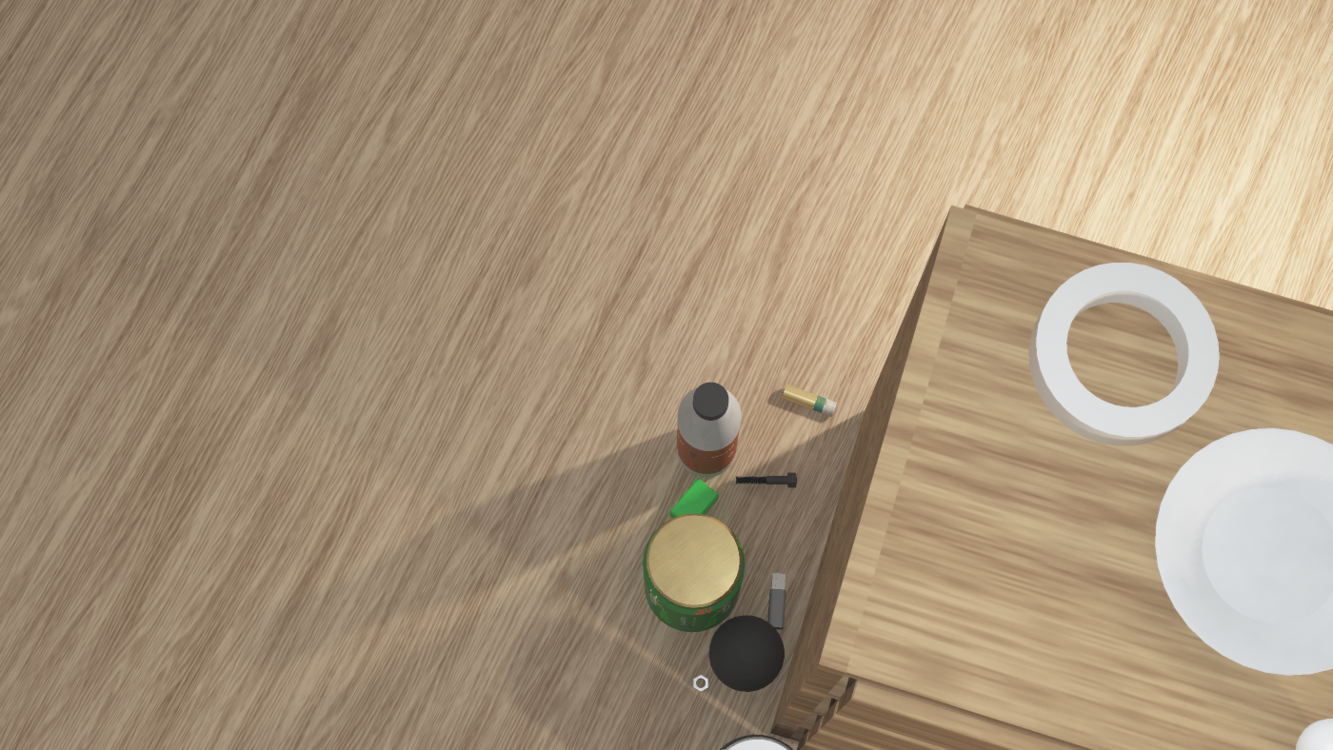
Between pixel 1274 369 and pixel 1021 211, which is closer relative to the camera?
pixel 1274 369

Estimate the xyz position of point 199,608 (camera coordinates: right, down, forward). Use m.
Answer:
(-0.424, 0.212, 1.600)

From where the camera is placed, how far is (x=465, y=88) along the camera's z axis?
1.742 m

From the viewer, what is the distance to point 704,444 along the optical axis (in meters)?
1.515

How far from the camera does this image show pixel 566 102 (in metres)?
1.738

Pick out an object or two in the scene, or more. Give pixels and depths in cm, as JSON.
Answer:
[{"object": "bottle", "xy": [707, 430], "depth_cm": 149.8}]

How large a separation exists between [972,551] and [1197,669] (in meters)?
0.151

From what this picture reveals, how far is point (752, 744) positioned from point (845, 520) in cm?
23.9

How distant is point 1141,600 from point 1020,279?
217 mm

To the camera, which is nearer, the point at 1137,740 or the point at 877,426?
the point at 1137,740

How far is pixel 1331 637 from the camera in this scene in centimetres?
106.0

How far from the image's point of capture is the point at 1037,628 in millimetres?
1075

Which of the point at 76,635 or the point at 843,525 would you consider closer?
the point at 843,525

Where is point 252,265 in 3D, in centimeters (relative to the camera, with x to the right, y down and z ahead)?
(-39.6, -10.5, 169.1)

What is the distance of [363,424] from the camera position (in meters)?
1.647

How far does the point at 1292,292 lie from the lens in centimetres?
168.3

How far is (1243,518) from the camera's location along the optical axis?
1089 mm

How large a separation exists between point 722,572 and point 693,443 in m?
0.118
